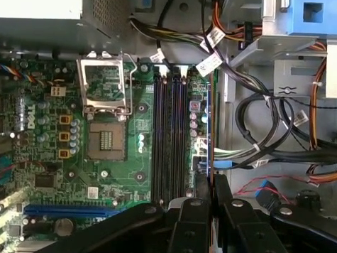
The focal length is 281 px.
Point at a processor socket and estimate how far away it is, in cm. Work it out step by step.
Location: (110, 136)
Edge pixels: (106, 159), (107, 123)
Size in pixels = √((107 − 106)² + (159 − 123)²) = 36 px
True size ≈ 4.0 cm
Depth = focal length × true size / size in pixels = 281 × 4.0 / 36 = 31.2 cm
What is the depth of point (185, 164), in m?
0.302
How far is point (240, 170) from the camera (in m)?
0.320
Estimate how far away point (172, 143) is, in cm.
30.2
